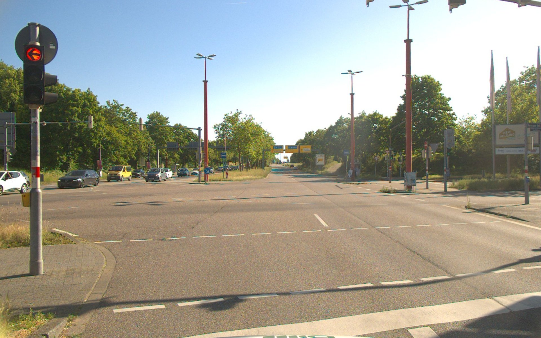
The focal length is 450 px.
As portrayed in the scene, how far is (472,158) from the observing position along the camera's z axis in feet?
220

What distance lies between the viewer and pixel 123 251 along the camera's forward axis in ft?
28.3

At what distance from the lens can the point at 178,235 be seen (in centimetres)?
1061

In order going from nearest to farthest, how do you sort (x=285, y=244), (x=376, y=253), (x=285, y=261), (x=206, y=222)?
(x=285, y=261) < (x=376, y=253) < (x=285, y=244) < (x=206, y=222)

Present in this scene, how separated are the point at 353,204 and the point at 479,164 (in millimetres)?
54930

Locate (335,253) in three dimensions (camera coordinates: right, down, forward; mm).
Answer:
(1123, 1553, 8466)

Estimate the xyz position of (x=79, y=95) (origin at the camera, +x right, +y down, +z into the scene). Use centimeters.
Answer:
(-2733, -942, 6364)

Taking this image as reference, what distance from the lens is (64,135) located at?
61.7 metres

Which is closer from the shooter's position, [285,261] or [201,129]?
[285,261]

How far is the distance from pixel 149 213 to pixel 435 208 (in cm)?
1086

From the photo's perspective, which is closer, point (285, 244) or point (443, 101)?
point (285, 244)

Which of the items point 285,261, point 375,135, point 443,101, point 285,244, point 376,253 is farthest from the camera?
point 375,135

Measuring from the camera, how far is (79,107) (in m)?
63.0

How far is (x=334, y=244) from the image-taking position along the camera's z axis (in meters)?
9.48

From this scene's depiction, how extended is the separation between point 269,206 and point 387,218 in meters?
5.29

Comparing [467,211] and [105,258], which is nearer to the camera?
[105,258]

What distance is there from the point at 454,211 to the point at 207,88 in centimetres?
3550

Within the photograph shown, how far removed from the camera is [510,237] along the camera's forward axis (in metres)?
10.7

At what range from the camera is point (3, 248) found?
29.3ft

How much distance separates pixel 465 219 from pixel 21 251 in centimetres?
1206

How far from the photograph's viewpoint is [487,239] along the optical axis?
1040 centimetres

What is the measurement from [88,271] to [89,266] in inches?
14.5

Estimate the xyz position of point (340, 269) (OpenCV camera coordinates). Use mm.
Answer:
(1023, 1543, 7102)
